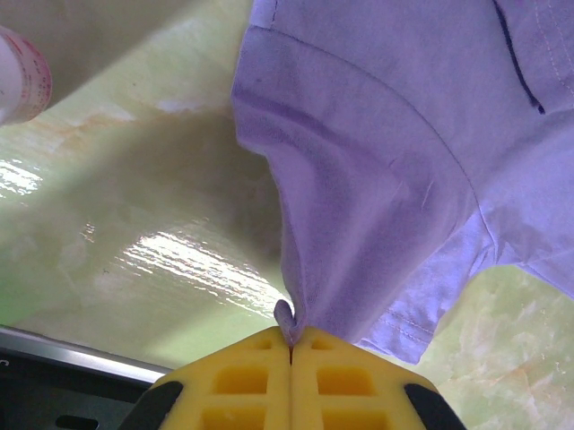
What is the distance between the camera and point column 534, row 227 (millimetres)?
approximately 211 millimetres
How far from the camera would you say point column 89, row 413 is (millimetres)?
approximately 146 millimetres
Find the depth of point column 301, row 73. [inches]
approximately 5.4 inches
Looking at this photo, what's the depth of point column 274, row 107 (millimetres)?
approximately 138 millimetres
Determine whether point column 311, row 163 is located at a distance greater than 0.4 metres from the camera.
nope
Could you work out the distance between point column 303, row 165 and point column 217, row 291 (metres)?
approximately 0.066 metres
